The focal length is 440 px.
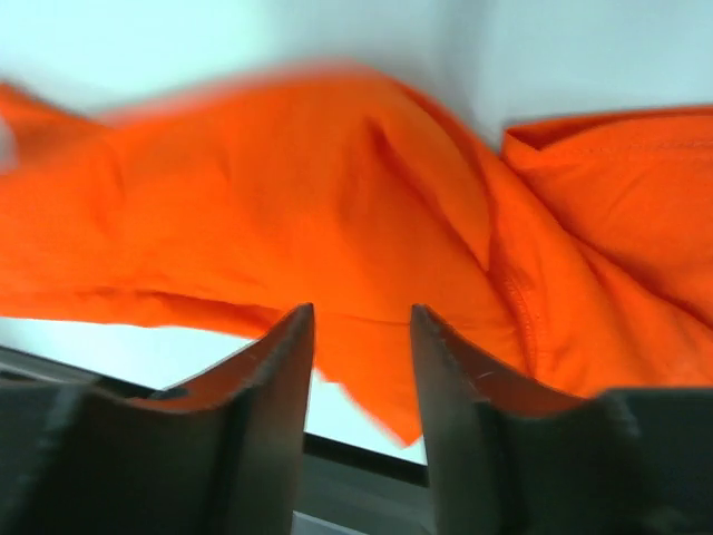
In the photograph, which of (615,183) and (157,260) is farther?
(157,260)

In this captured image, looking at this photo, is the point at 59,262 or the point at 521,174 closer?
the point at 521,174

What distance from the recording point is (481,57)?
211mm

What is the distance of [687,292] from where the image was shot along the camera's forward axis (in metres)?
0.23

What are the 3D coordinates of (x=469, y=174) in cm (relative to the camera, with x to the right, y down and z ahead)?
(5.8, -5.5, 23.5)

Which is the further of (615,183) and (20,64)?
(20,64)

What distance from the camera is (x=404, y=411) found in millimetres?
326

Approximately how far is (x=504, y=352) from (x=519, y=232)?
81 millimetres

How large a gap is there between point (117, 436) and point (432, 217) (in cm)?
23.3

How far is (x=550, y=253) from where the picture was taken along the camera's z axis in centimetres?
24.2

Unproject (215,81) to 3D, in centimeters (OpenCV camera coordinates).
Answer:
(-8.8, -11.7, 26.2)

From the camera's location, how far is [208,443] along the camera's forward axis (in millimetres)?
62

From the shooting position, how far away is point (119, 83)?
0.28 meters

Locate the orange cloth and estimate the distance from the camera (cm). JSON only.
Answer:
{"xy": [280, 201], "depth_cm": 27.8}

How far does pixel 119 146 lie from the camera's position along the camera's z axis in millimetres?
308

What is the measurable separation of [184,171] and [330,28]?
0.456ft

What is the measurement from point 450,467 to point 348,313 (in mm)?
205

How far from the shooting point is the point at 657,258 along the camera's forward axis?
0.23 meters
